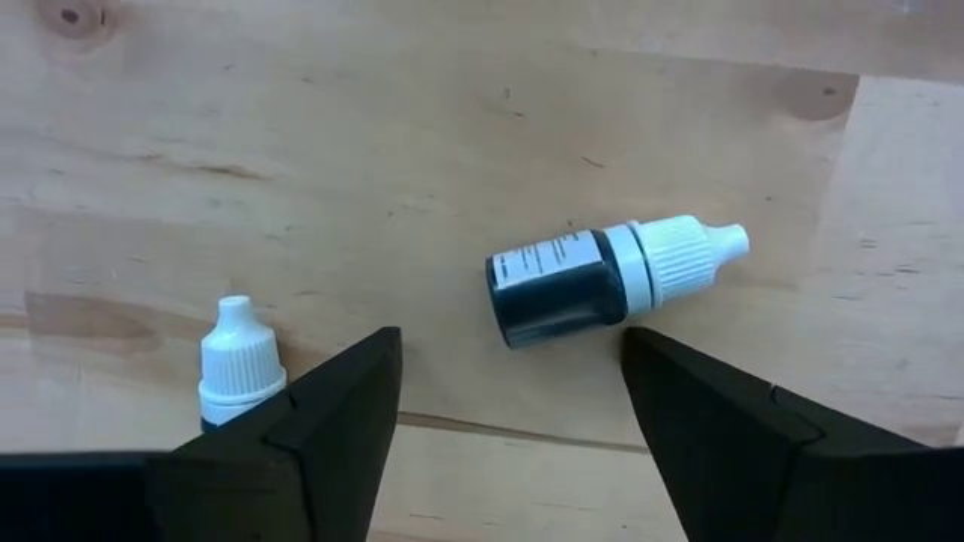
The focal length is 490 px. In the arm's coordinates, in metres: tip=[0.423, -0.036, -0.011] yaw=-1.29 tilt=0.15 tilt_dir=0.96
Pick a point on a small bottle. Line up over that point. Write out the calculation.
Small bottle: pixel (591, 277)
Going straight down, the gripper lands at: (526, 351)
Offset right in the image ≈ 0.010 m
Offset up in the image ≈ 0.021 m
Image right, in the arm's axes = (cos(yaw), sin(yaw)) = (cos(-1.29), sin(-1.29)) = (0.277, -0.961)
Image up, in the arm's axes = (-sin(yaw), cos(yaw)) = (0.961, 0.277)
Move = offset right × image right + offset up × image up = 0.010 × (0.277, -0.961) + 0.021 × (0.961, 0.277) = (0.023, -0.004) m
Target = tip + move = (0.423, -0.036) + (0.023, -0.004) = (0.446, -0.040) m
Length of the move = √(0.023² + (-0.004)²) = 0.023 m
Lined up to begin with (within 0.02 m)? 0.023 ≥ 0.02, so no
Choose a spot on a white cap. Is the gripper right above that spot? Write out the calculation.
White cap: pixel (243, 371)
Going straight down, the gripper lands at: (526, 351)
Offset right in the image ≈ -0.057 m
Offset up in the image ≈ 0.000 m
Image right, in the arm's axes = (cos(yaw), sin(yaw)) = (cos(-1.29), sin(-1.29)) = (0.277, -0.961)
Image up, in the arm's axes = (-sin(yaw), cos(yaw)) = (0.961, 0.277)
Move = offset right × image right + offset up × image up = -0.057 × (0.277, -0.961) + 0.000 × (0.961, 0.277) = (-0.016, 0.055) m
Target = tip + move = (0.423, -0.036) + (-0.016, 0.055) = (0.407, 0.019) m
Length of the move = √((-0.016)² + 0.055²) = 0.057 m
Lined up (within 0.02 m)? 0.057 ≥ 0.02, so no
